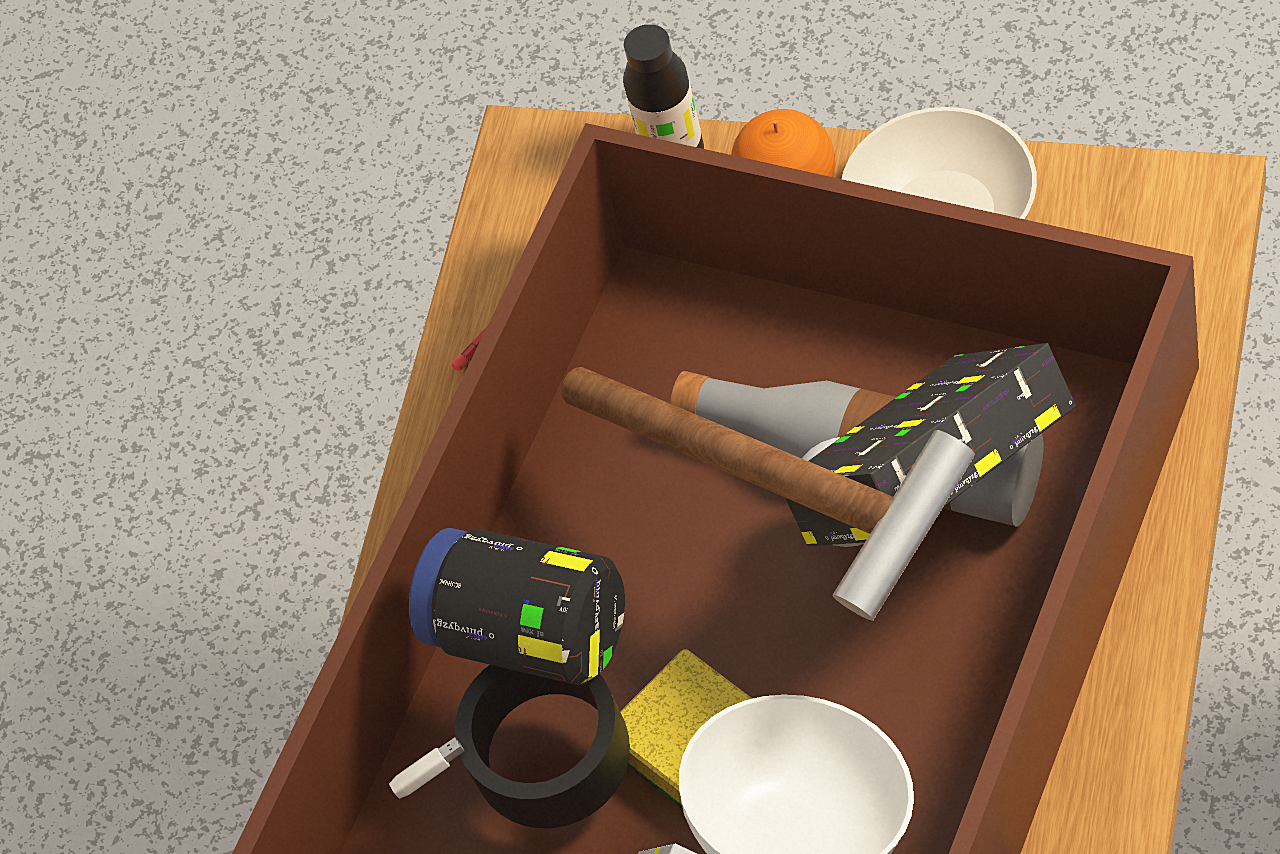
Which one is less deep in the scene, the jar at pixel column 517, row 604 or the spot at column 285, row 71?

The jar at pixel column 517, row 604.

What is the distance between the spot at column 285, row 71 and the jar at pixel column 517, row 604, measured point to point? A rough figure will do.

About 1.5 m.

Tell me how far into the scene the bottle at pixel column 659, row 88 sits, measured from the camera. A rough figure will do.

About 2.4 m.

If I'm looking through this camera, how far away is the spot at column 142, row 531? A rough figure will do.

About 3.2 m.

